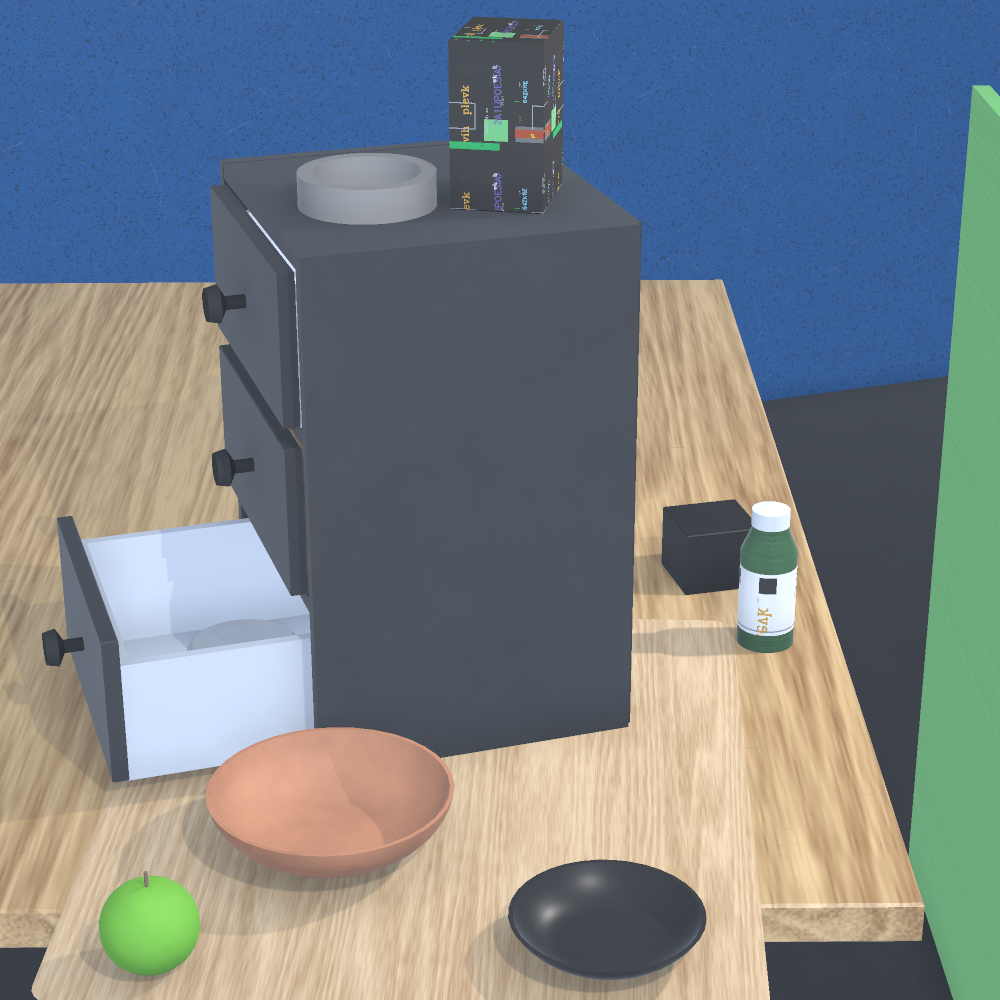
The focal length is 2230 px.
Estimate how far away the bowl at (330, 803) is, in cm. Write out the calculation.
Actual span ≈ 16.3 cm
Endpoints: (206, 803), (450, 803)
Apparent span = 450 - 206 = 244 px
Distance from the camera = focal length × actual span / apparent span = 2230 × 16.3 / 244 = 149.0 cm
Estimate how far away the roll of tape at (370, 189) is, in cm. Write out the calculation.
Actual span ≈ 9.5 cm
Endpoints: (297, 189), (436, 189)
Apparent span = 436 - 297 = 139 px
Distance from the camera = focal length × actual span / apparent span = 2230 × 9.5 / 139 = 152.4 cm
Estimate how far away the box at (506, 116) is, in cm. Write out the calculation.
Actual span ≈ 13.4 cm
Endpoints: (506, 18), (506, 211)
Apparent span = 211 - 18 = 193 px
Distance from the camera = focal length × actual span / apparent span = 2230 × 13.4 / 193 = 154.8 cm
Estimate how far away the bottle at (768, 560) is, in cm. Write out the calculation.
Actual span ≈ 12.1 cm
Endpoints: (764, 652), (771, 501)
Apparent span = √((771 - 764)² + (652 - 501)²) = 151 px
Distance from the camera = focal length × actual span / apparent span = 2230 × 12.1 / 151 = 178.7 cm
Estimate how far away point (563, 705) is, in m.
1.631
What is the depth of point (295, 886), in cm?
146.3
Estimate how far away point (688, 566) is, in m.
1.848
